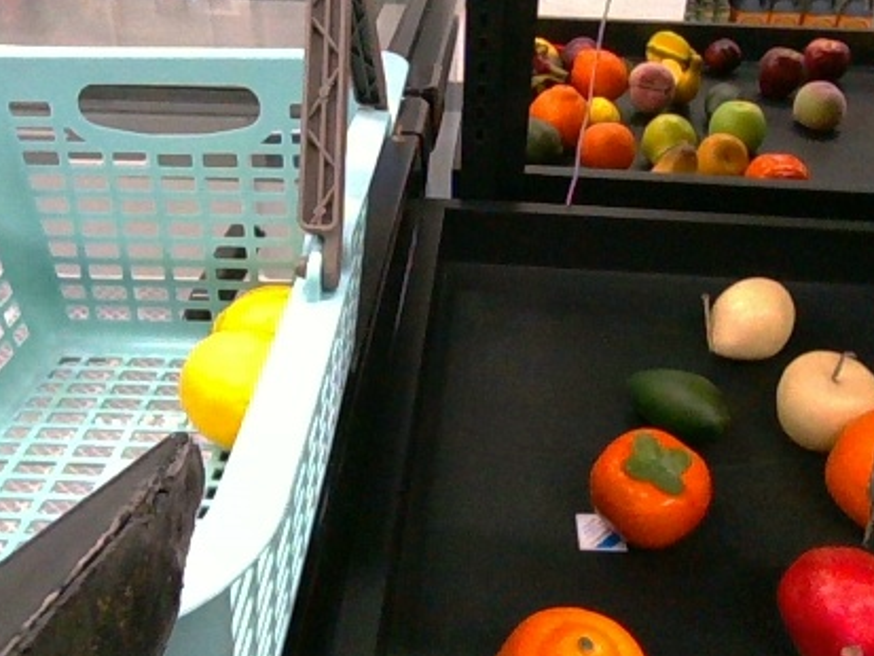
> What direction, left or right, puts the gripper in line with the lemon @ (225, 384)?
left
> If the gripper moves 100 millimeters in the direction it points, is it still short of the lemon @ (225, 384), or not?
yes
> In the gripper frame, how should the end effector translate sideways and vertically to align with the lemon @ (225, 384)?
left: 129 millimeters; down: 188 millimeters
